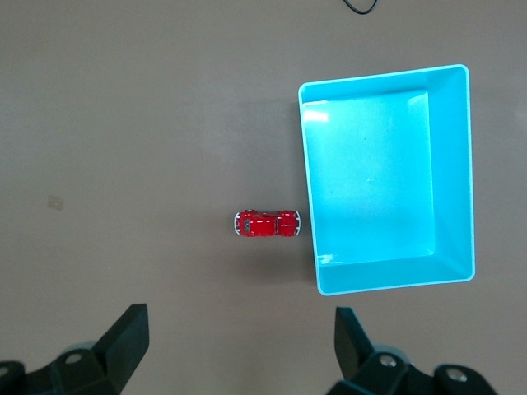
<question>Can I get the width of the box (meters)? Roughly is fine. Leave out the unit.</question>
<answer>0.25</answer>
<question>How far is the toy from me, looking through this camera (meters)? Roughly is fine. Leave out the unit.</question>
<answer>0.54</answer>
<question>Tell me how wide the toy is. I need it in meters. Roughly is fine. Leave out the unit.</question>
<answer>0.04</answer>
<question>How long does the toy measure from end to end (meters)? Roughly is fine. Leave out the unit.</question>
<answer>0.11</answer>
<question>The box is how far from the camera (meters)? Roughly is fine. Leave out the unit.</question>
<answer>0.56</answer>
